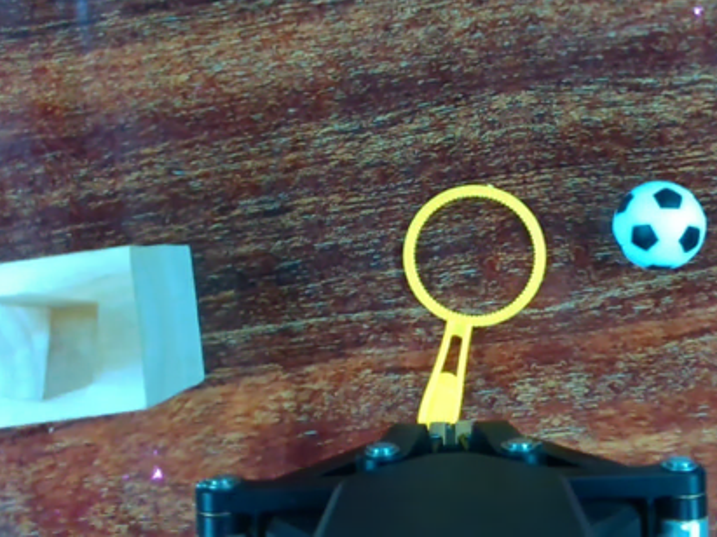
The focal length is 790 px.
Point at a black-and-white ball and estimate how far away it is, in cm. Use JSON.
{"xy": [662, 217], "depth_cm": 29.0}
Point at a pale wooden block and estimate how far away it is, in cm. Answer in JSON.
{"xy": [133, 281], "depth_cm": 27.2}
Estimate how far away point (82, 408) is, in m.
0.27
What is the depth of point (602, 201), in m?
0.32
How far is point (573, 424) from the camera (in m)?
0.32
